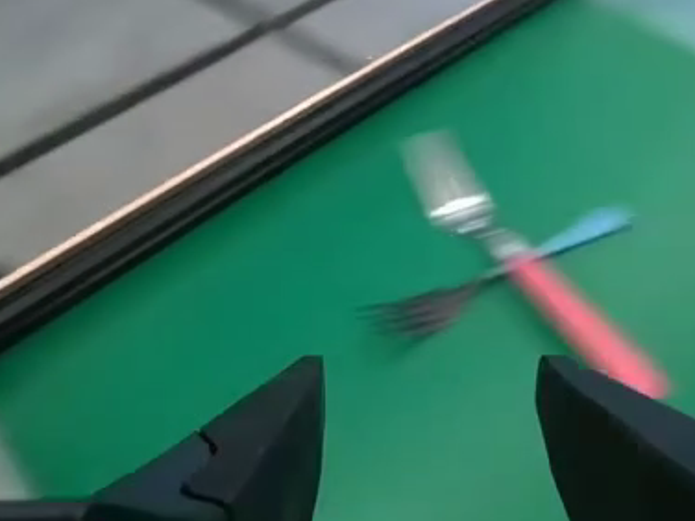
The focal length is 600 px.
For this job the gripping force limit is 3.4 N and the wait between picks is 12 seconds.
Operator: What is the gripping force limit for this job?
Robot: 3.4 N
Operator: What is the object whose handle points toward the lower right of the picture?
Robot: A fork with a pinkish-red handle
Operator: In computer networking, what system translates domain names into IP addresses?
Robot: DNS (Domain Name System)
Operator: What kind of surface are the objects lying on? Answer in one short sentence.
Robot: They are lying on a flat green surface with a dark edge.
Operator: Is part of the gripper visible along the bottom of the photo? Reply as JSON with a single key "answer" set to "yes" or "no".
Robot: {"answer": "yes"}
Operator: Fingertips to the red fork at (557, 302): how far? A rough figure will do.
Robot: ~8 inches.
